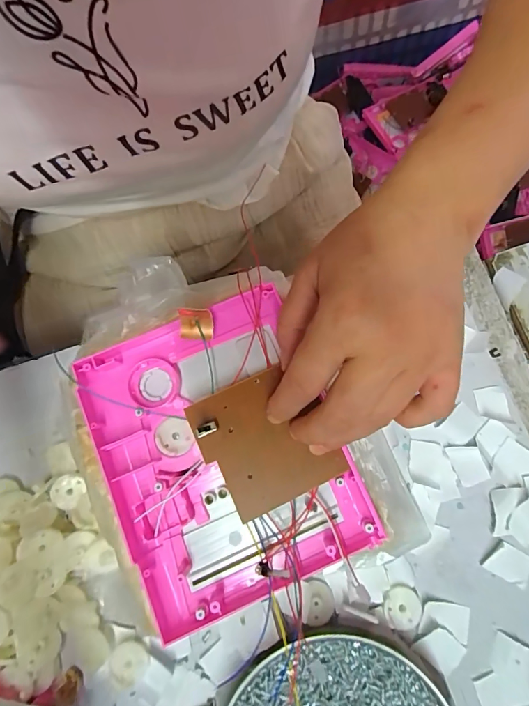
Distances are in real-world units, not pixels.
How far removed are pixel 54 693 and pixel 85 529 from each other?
97mm

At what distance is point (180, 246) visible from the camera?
0.353m

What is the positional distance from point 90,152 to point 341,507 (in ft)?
0.792

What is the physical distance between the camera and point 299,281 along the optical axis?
0.209 meters

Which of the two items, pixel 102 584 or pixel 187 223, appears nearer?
pixel 102 584

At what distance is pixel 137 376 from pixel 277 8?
211 millimetres

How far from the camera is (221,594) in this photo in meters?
0.229

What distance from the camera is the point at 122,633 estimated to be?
0.867 feet

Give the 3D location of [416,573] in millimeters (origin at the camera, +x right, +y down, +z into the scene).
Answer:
(96, 138, 254)

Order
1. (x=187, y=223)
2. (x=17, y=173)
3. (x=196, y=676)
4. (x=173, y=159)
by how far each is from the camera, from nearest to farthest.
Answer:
(x=17, y=173) → (x=173, y=159) → (x=196, y=676) → (x=187, y=223)

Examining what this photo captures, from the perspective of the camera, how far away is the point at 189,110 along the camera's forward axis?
204 millimetres

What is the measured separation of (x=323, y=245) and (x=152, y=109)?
0.363 ft

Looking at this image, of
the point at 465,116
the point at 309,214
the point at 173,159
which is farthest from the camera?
the point at 309,214

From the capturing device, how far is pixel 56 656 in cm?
25.9

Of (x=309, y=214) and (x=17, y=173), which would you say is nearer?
(x=17, y=173)

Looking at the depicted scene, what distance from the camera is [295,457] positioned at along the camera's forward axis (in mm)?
232

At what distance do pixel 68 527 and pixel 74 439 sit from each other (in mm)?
73

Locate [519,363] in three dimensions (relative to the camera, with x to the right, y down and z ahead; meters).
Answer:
(0.179, 0.007, 0.272)

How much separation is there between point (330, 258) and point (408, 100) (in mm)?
768

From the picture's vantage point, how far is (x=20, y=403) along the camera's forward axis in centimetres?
28.9

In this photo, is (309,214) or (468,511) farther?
(309,214)

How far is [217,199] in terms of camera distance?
32.2cm

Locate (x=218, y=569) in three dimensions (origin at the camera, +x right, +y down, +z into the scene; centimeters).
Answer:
(-2.6, 12.3, 23.5)
